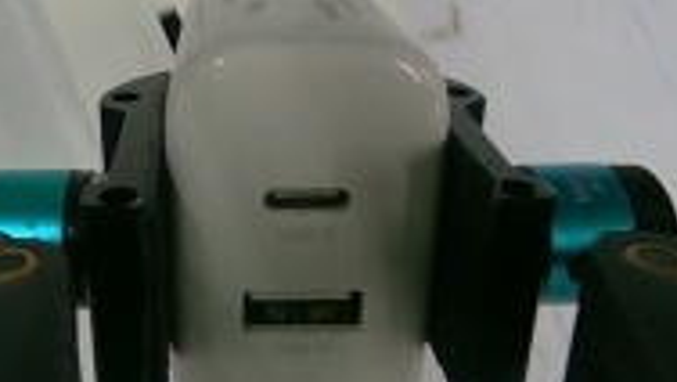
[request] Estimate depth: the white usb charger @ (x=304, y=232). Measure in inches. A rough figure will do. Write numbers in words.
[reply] Four inches
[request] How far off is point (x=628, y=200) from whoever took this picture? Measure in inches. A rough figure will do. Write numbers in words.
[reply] Four inches
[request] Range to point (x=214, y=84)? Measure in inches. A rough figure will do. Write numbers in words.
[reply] Three inches
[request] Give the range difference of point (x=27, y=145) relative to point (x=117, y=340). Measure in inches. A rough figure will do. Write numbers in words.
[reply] Five inches
